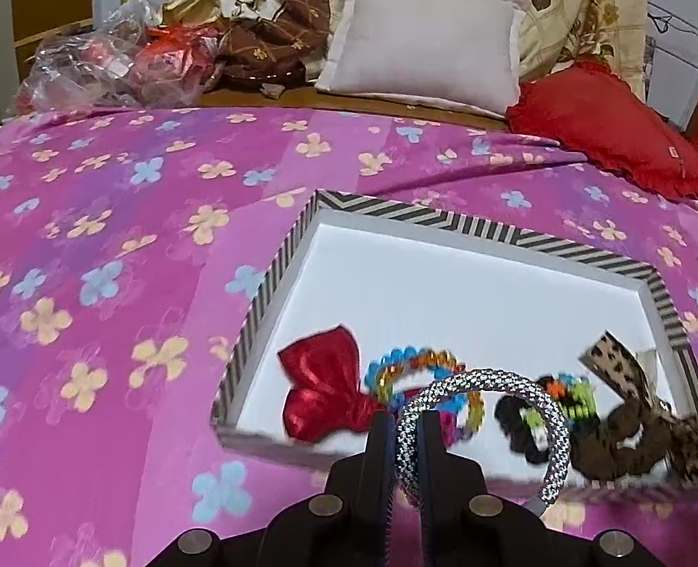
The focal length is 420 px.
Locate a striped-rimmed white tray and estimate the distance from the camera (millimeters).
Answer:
[544, 240], 339 millimeters

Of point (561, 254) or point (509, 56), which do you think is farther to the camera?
point (509, 56)

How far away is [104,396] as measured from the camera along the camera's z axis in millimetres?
240

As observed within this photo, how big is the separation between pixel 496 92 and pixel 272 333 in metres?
0.701

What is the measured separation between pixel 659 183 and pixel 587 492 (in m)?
0.585

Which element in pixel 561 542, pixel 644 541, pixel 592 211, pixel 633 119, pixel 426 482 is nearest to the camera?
pixel 561 542

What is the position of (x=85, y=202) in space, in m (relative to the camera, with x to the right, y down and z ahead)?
(-0.298, -0.095, 0.400)

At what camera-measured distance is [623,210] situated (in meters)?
0.473

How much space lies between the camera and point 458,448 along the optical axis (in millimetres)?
231

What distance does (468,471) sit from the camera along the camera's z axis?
0.085 meters

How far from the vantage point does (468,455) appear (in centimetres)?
22.7

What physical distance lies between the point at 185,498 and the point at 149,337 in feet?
0.399

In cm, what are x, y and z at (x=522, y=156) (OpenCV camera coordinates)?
(21.6, -16.6, 48.9)

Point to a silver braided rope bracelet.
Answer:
(489,397)

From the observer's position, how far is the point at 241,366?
0.783 ft

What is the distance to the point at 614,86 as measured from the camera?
2.151ft

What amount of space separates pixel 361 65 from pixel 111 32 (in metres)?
0.550

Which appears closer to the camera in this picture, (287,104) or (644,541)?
(644,541)

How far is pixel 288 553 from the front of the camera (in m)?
0.064
